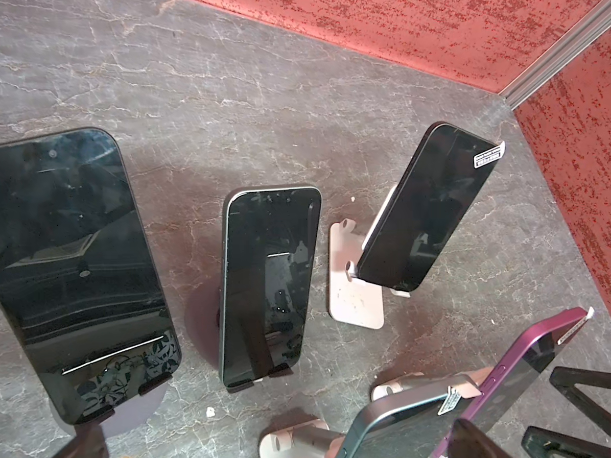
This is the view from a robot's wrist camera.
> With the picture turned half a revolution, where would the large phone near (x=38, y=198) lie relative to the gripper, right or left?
Right.
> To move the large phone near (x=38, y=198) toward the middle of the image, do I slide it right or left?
Right.
